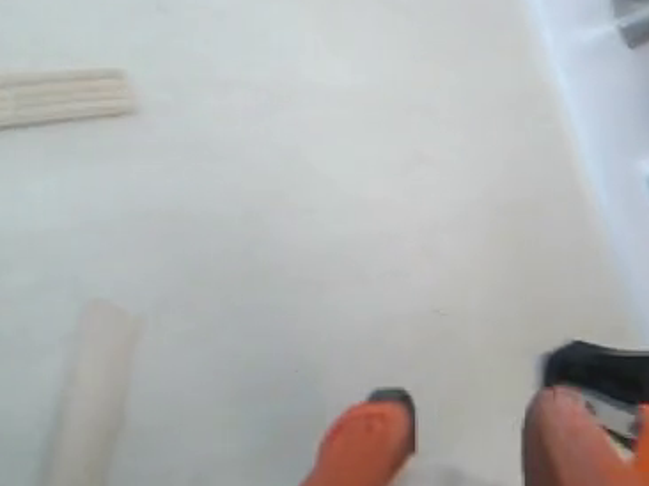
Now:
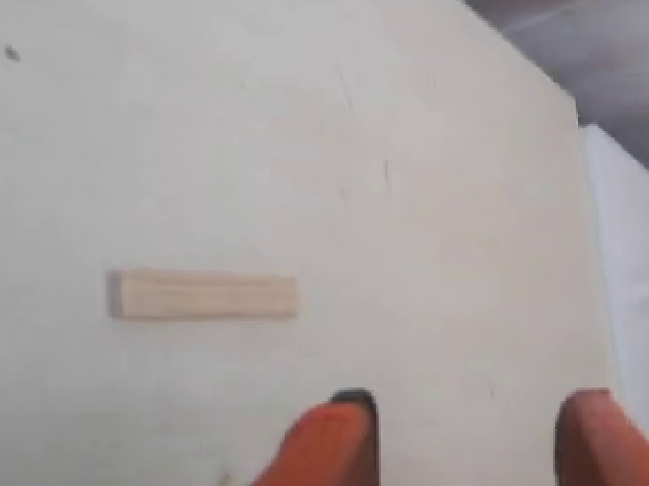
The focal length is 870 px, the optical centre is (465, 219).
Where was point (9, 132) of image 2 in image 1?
out of view
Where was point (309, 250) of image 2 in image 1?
[134, 32]
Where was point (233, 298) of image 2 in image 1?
[29, 100]
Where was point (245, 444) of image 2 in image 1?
[95, 266]
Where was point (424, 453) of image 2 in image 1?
[345, 239]
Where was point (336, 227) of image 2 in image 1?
[166, 1]
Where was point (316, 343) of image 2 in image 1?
[170, 139]
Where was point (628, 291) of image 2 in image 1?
[565, 35]
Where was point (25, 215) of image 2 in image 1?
out of view
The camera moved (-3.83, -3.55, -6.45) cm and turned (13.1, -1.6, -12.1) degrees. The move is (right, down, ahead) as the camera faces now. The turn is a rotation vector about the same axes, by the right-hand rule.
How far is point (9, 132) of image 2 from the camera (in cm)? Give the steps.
Same point in image 1: out of view, so can't triangulate
Estimated depth ≈ 30.8 cm
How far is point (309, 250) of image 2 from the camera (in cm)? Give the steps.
Same point in image 1: (134, 32)
Lens distortion: small
Corrected for the turn = (134, 32) rotated by (-13.1, 1.6, 12.1) degrees = (195, 173)
Disparity in x = 195 - 309 = -114 px
Pixels from centre = 195 - 465 = -270 px
Depth = (focal length · move right - pixels from centre · move ahead) / disparity = (870 · (-3.83) - (-270) · (-6.45)) / (-114) = (-3332.1 - 1741.5) / (-114) = -5073.6 / (-114) = 44.5 cm
